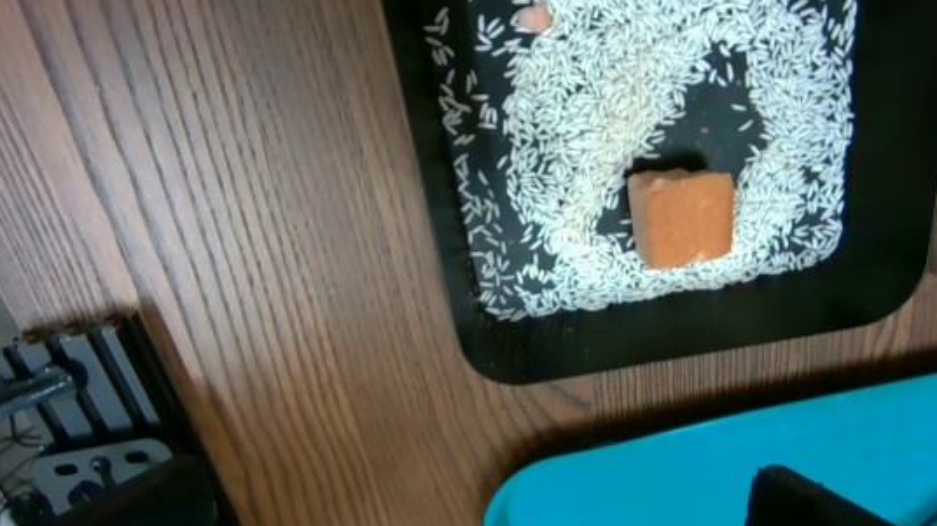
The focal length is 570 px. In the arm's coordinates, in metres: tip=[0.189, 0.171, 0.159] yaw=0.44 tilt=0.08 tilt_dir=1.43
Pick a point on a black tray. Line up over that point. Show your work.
Black tray: pixel (834, 296)
Spot straight below the gripper: (464, 220)
Error right in the picture ≈ 0.173 m
Error up in the picture ≈ -0.035 m
Picture right, in the arm's axes = (cos(yaw), sin(yaw)) = (cos(0.44), sin(0.44)) = (0.905, 0.426)
Picture up, in the arm's axes = (-sin(yaw), cos(yaw)) = (-0.426, 0.905)
Move = error right × picture right + error up × picture up = 0.173 × (0.905, 0.426) + (-0.035) × (-0.426, 0.905) = (0.171, 0.042) m
Goal = tip + move = (0.189, 0.171) + (0.171, 0.042) = (0.360, 0.213) m
Distance to move = √(0.171² + 0.042²) = 0.176 m
Lined up to begin with (within 0.02 m)? 0.176 ≥ 0.02, so no
